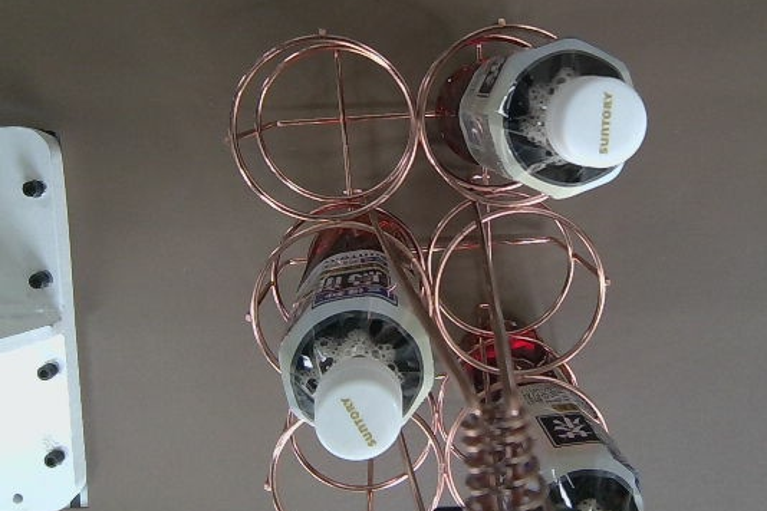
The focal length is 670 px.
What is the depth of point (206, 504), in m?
0.46
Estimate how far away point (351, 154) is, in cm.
44.0
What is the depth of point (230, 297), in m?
0.45
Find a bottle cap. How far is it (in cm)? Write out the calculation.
Location: (359, 395)
Edge pixels: (359, 356), (359, 460)
Apparent size = 460 - 356 = 104 px
True size: about 3.4 cm
Depth = focal length * true size / apparent size = 670 * 3.4 / 104 = 21.9 cm
